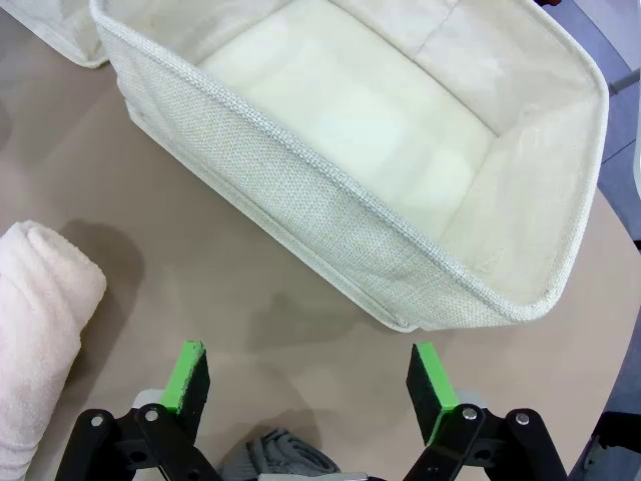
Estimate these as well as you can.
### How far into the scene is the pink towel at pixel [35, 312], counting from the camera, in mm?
152 millimetres

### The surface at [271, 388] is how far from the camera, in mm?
232 millimetres

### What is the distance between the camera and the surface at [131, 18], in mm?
163 millimetres

